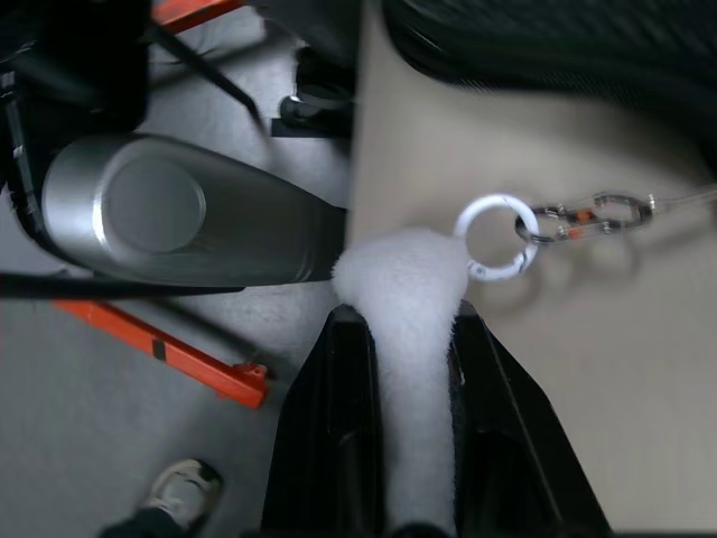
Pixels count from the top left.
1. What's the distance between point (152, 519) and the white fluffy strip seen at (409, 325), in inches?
35.7 inches
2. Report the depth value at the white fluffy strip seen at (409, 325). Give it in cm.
7.5 centimeters
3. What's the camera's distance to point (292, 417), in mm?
66 millimeters
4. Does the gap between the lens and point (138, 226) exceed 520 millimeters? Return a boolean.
False
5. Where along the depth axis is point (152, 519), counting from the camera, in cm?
77.7 centimeters
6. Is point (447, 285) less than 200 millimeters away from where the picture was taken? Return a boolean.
True
